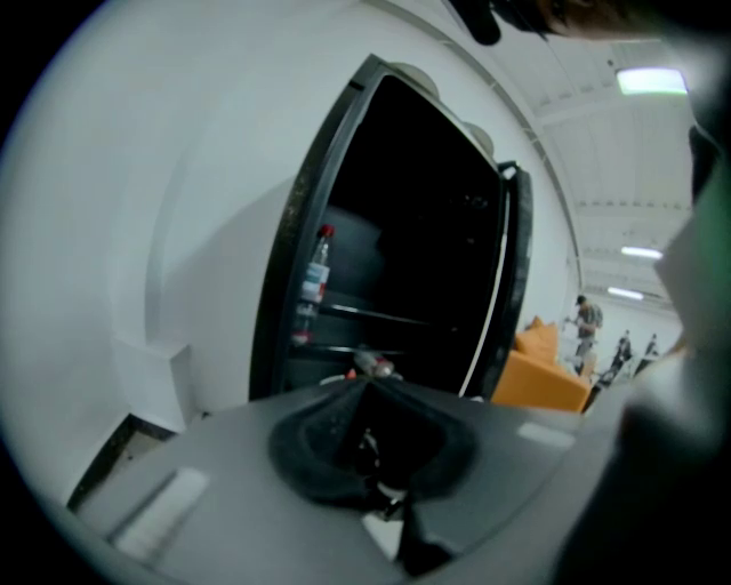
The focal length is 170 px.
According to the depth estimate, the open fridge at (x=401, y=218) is 50 centimetres from the camera.
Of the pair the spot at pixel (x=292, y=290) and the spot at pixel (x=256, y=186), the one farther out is the spot at pixel (x=256, y=186).
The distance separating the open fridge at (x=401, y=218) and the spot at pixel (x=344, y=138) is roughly 39 centimetres.
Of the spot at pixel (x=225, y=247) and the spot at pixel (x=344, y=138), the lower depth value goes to the spot at pixel (x=344, y=138).
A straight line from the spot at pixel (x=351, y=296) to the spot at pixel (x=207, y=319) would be 45 centimetres long.
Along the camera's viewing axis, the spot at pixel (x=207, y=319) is 40 centimetres out.
